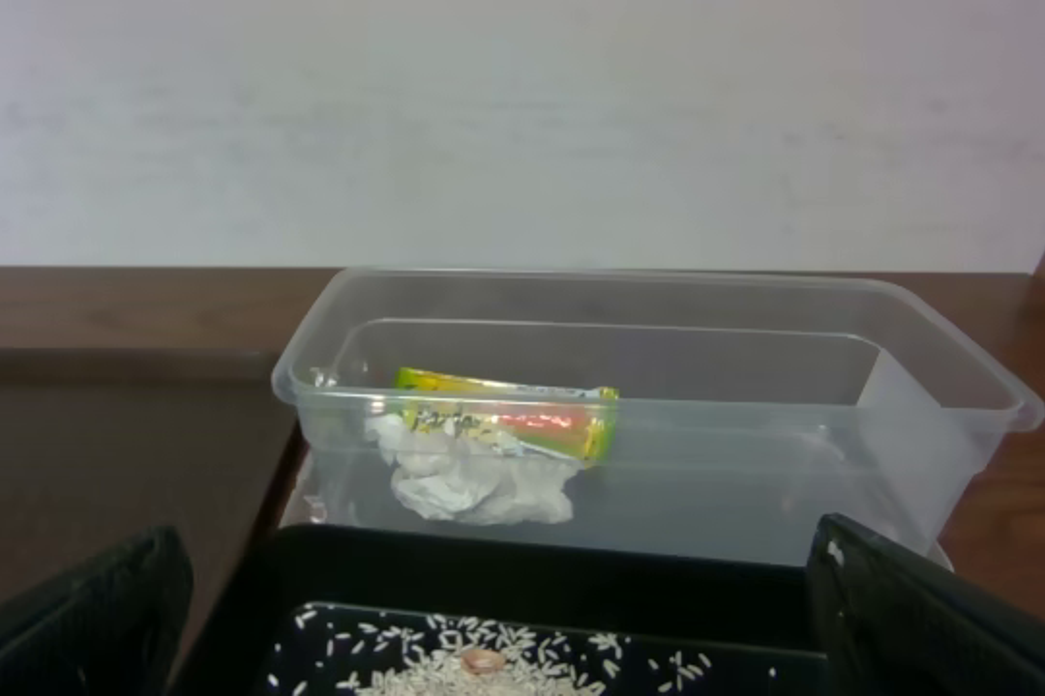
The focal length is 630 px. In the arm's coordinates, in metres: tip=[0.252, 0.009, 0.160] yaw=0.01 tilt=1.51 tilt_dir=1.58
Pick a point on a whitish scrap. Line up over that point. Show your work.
Whitish scrap: at (475, 480)
Where the gripper would land: below the picture
Error right in the picture ≈ -0.006 m
Error up in the picture ≈ 0.159 m
Picture right, in the arm's axes = (cos(yaw), sin(yaw)) = (cos(0.01), sin(0.01)) = (1.000, 0.010)
Picture up, in the arm's axes = (-sin(yaw), cos(yaw)) = (-0.010, 1.000)
Move = error right · picture right + error up · picture up = -0.006 · (1.000, 0.010) + 0.159 · (-0.010, 1.000) = (-0.008, 0.159) m
Target = tip + move = (0.252, 0.009) + (-0.008, 0.159) = (0.244, 0.168) m
Length of the move = √((-0.008)² + 0.159²) = 0.159 m
Lined up before the move (within 0.02 m)? 0.159 ≥ 0.02, so no
